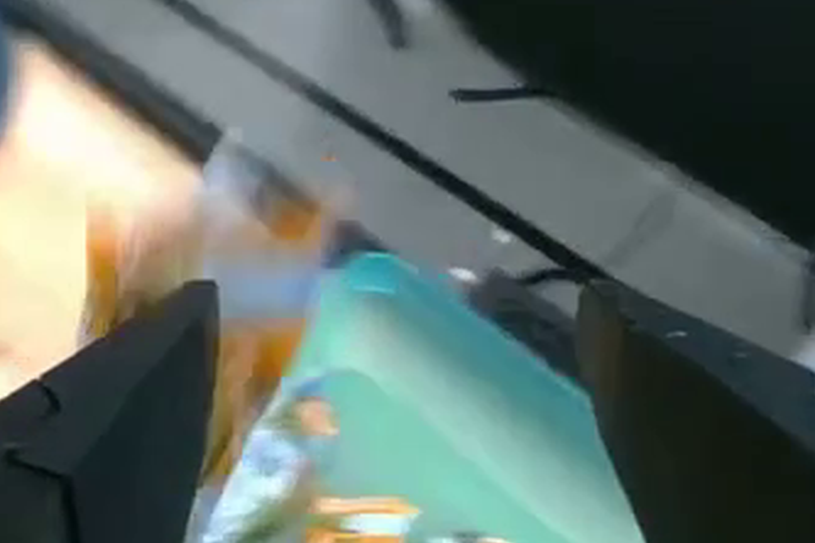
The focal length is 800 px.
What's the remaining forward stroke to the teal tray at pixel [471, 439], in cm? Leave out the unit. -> 19.8
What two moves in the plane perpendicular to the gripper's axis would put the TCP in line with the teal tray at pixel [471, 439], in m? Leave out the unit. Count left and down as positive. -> [-0.055, 0.181]
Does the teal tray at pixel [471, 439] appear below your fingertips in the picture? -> yes
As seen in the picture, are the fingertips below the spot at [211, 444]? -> no
